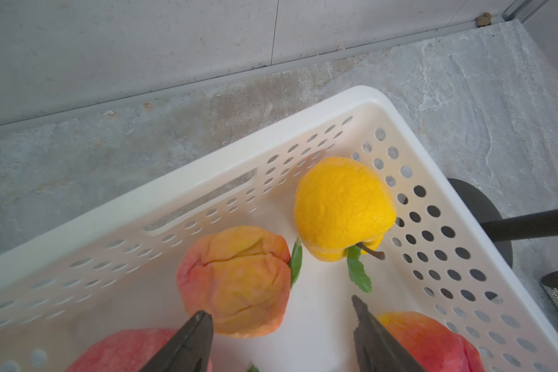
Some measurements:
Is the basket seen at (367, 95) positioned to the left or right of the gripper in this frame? right
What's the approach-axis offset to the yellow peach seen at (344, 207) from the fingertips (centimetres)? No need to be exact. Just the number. 4
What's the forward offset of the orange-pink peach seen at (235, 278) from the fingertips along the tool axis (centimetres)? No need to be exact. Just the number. 1
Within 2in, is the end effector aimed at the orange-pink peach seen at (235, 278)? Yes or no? Yes
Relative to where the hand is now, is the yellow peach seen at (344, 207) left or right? right
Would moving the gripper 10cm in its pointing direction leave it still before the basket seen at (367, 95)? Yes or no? No
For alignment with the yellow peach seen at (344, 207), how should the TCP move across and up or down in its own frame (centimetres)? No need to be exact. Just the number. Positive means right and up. [3, 3]
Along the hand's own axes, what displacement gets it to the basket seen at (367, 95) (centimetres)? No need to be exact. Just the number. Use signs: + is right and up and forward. [5, 8, 7]
